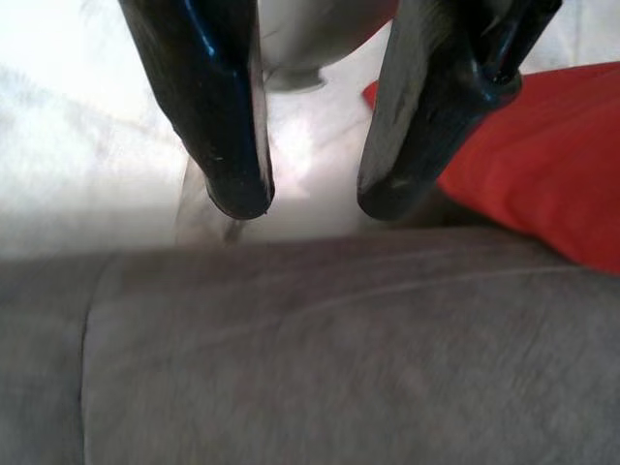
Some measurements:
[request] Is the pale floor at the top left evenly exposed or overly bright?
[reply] It is overly bright, with much of its detail washed out.
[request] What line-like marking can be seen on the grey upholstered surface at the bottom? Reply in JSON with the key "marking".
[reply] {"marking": "seam lines"}
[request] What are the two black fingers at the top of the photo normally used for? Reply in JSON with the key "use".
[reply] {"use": "gripping and holding objects"}
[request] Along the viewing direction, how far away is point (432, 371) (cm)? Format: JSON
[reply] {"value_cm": 22.8}
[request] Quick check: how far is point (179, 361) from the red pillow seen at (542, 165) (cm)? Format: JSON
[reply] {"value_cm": 29.0}
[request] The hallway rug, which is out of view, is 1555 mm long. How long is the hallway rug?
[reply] The hallway rug is 1555 mm long.
